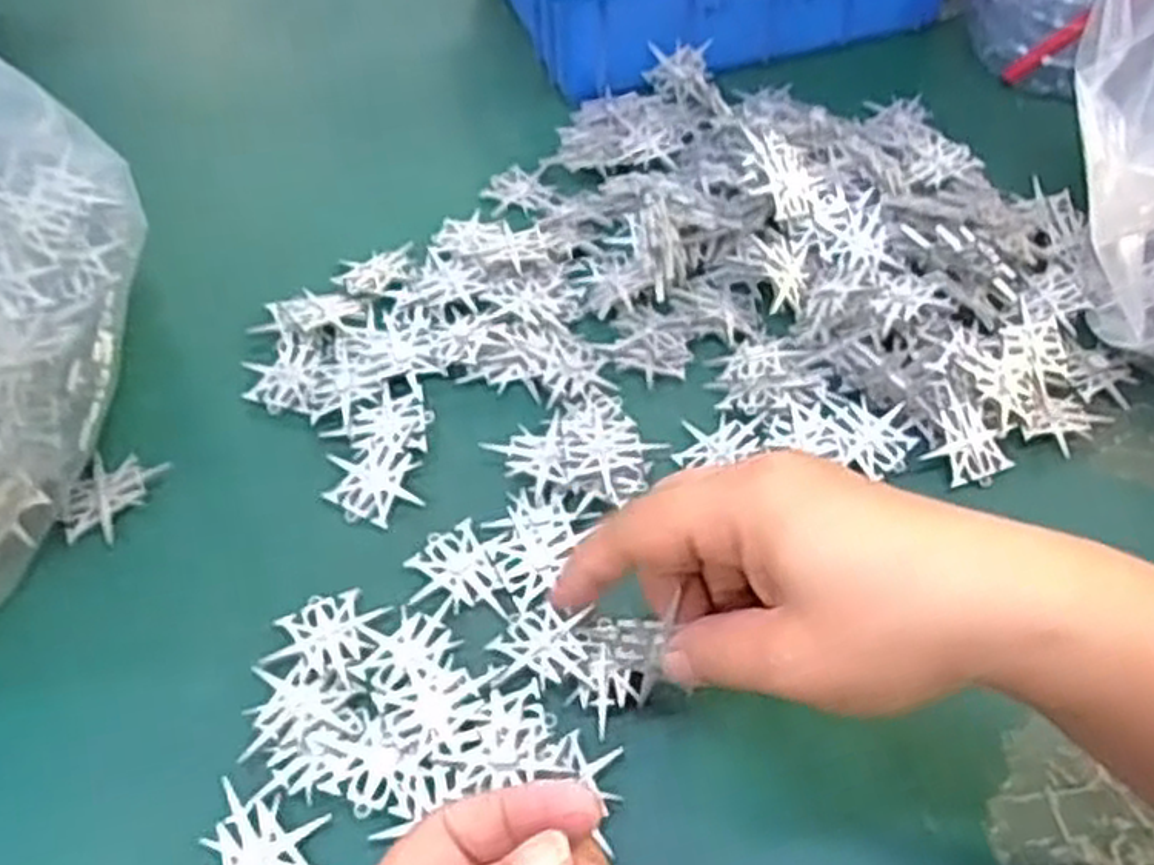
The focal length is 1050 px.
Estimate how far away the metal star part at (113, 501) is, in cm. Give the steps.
Opposite edges: (135, 455), (68, 544)
Real span ≈ 4.0 cm
Apparent span = √((135 - 68)² + (544 - 455)²) = 111 px
Depth = focal length × real span / apparent span = 1050 × 4.0 / 111 = 37.8 cm
